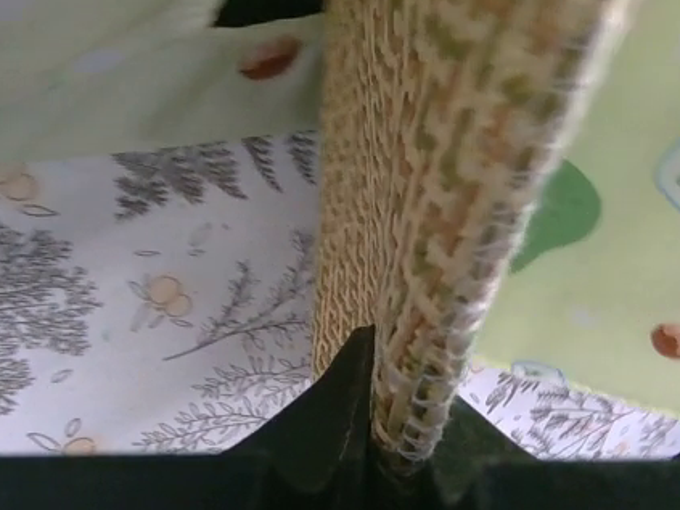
pixel x=241, y=300-pixel x=478, y=457 closer to camera	pixel x=478, y=457
camera-to-pixel x=399, y=480 distance (m)	0.080
depth of pixel x=320, y=192 (m)	0.223
pixel x=545, y=423 distance from lens (m)	0.327
pixel x=375, y=436 depth (m)	0.087
pixel x=92, y=176 distance from lens (m)	0.194
